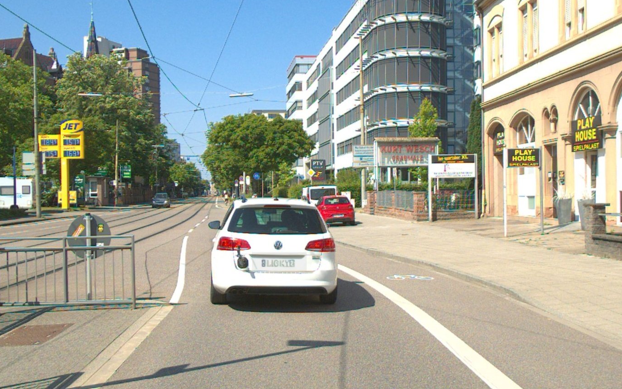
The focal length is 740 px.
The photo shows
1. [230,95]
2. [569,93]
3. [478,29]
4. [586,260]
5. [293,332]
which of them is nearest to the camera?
[293,332]

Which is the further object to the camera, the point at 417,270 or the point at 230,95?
the point at 230,95

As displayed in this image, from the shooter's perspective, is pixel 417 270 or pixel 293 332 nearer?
pixel 293 332

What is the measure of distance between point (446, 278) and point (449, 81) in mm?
64565

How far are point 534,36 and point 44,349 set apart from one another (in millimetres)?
23669

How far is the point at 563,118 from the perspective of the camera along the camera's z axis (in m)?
24.8

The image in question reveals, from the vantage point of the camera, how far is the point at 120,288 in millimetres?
12023

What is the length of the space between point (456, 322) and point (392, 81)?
61.8 metres

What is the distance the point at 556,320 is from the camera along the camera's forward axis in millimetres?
9102

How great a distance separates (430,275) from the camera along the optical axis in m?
14.3

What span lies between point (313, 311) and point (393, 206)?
99.0 ft

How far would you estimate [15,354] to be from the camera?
7134 millimetres

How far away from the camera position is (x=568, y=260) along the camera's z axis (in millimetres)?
14881

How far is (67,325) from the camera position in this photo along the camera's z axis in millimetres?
8582

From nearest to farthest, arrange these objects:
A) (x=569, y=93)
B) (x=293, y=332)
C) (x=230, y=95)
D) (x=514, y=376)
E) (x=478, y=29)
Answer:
(x=514, y=376) < (x=293, y=332) < (x=569, y=93) < (x=478, y=29) < (x=230, y=95)

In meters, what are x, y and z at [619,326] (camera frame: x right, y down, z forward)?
(3.60, 1.46, 8.68)

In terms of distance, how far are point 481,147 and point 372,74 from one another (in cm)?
3899

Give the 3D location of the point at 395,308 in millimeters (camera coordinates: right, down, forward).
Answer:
(1122, 1449, 9831)

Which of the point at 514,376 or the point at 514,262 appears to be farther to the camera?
the point at 514,262

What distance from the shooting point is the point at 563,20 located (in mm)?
24431

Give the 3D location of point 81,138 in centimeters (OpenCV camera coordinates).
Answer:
(-2116, -493, 6768)

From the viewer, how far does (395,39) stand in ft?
228

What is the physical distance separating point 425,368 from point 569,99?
65.1 ft
